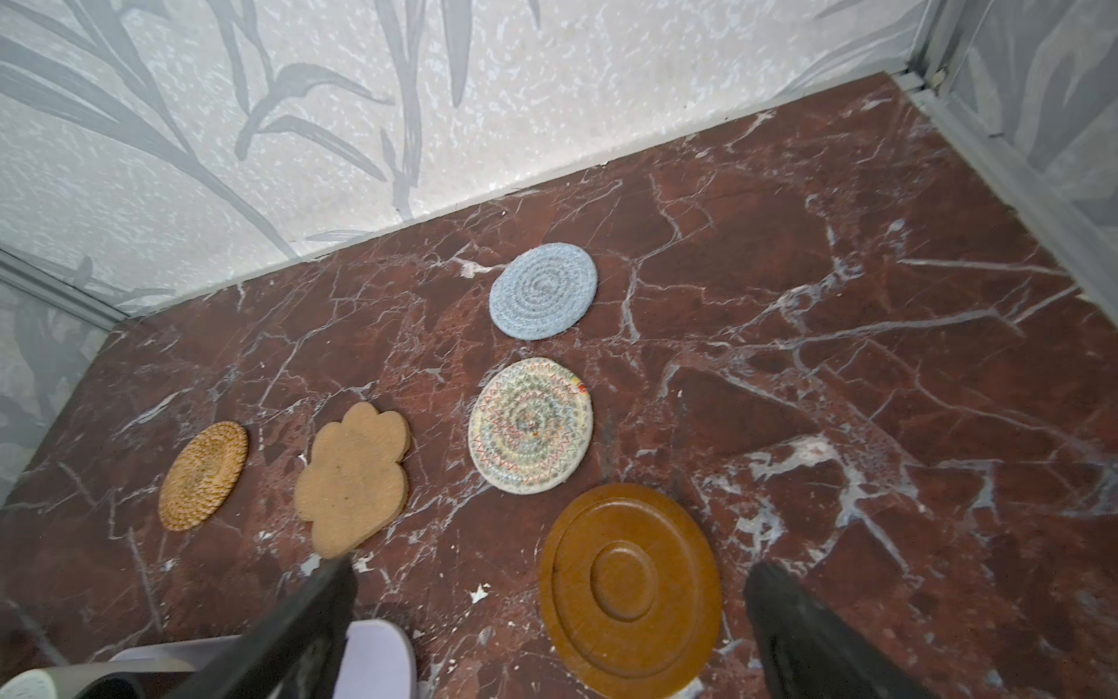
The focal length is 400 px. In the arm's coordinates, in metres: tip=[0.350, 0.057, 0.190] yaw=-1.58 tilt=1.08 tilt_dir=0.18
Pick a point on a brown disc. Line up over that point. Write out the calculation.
Brown disc: pixel (629, 590)
Where the gripper would land: (642, 605)
Gap right in the picture ≈ -0.006 m
Gap up in the picture ≈ 0.007 m
Picture right, in the arm's axes = (cos(yaw), sin(yaw)) = (cos(-1.58), sin(-1.58)) = (-0.009, -1.000)
Picture up, in the arm's axes = (-sin(yaw), cos(yaw)) = (1.000, -0.009)
Move = gap right × picture right + gap up × picture up = -0.006 × (-0.009, -1.000) + 0.007 × (1.000, -0.009) = (0.007, 0.006) m
Target = tip + move = (0.350, 0.057) + (0.007, 0.006) = (0.357, 0.063) m
Distance to move = √(0.007² + 0.006²) = 0.009 m
Already lined up (within 0.02 m)? 0.009 < 0.02, so yes
